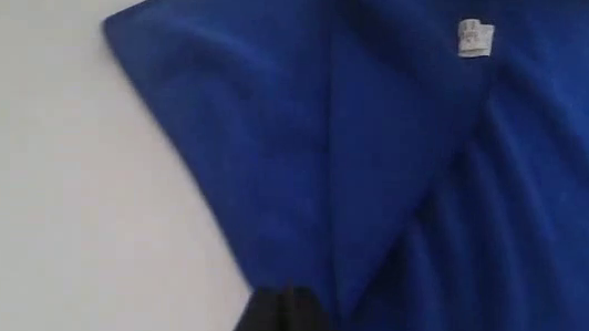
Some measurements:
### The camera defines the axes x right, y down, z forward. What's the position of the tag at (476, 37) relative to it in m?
(0.120, -0.086, 0.325)

